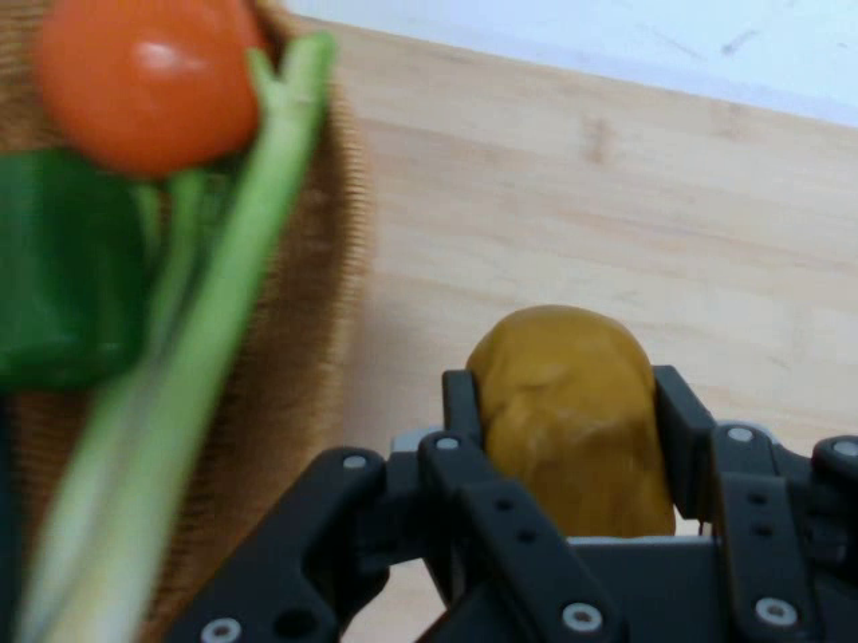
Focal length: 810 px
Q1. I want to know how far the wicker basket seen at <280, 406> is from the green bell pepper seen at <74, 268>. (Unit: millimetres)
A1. 104 mm.

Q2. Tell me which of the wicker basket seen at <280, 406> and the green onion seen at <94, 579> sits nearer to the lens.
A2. The green onion.

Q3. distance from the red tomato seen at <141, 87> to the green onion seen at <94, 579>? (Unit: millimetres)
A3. 172 mm.

